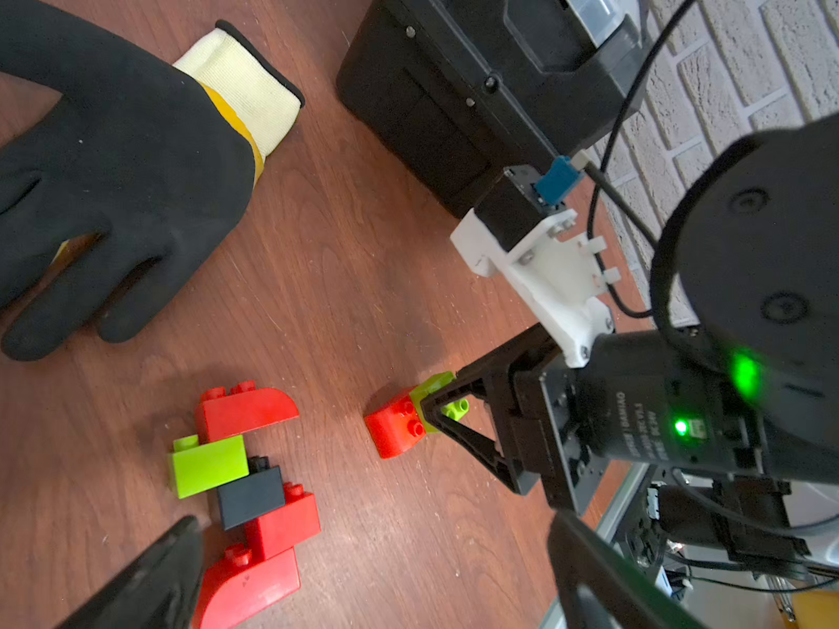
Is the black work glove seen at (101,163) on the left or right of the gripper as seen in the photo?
Left
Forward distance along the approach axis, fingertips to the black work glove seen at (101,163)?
14.4 centimetres
